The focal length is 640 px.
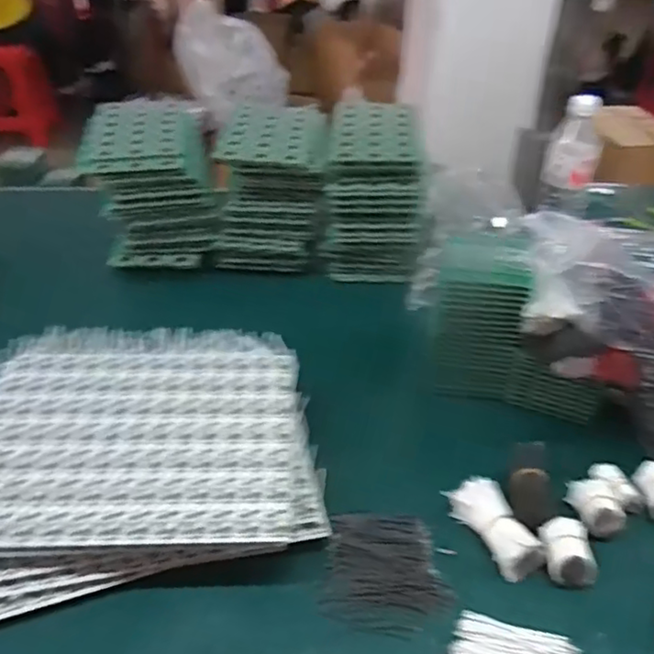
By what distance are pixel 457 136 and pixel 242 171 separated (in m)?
1.231

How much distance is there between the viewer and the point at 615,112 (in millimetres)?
2313

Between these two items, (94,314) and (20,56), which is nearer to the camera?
(94,314)

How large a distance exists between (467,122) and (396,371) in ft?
3.730

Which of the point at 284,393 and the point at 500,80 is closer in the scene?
the point at 284,393

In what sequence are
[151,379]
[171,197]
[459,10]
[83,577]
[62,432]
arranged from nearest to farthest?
[83,577]
[62,432]
[151,379]
[171,197]
[459,10]

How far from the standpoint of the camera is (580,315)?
619 millimetres

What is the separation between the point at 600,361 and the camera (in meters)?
0.651

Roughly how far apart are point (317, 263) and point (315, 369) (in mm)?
174

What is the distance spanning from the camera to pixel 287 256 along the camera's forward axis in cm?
91.7

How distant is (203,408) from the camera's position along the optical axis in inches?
25.28

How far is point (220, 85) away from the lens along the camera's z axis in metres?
2.095

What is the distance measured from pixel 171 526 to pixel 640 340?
1.493 ft

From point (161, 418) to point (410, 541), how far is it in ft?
0.870

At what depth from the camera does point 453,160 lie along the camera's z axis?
1.939m

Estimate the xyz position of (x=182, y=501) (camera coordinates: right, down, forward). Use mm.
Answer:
(-123, 149, 547)

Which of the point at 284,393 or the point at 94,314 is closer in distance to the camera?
the point at 284,393

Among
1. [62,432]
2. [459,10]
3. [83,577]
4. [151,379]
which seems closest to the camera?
[83,577]

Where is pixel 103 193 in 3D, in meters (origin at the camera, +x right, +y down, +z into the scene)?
(-0.286, -0.169, 0.845)

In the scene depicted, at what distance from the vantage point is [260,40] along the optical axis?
2.087m

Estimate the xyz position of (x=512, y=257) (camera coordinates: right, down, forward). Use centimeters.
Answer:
(20.3, -7.6, 70.2)

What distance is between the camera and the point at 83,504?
1.774ft

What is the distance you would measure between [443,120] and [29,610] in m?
1.704
